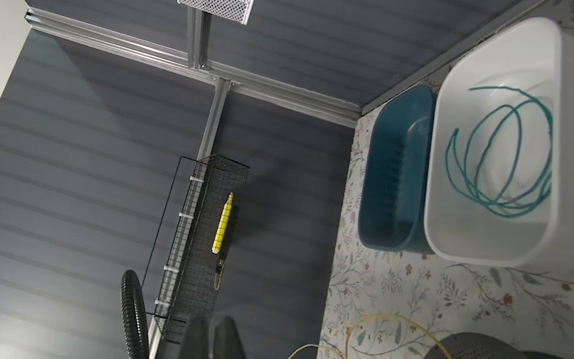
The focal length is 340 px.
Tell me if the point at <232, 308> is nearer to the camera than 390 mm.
No
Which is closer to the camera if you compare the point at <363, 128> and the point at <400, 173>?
The point at <400, 173>
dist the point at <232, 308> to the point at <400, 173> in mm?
490 mm
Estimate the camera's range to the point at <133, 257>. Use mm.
794 mm
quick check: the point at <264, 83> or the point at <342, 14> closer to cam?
The point at <342, 14>
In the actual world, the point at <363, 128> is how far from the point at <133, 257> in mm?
641 mm
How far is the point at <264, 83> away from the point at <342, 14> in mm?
337 mm
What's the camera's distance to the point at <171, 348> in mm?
800 mm
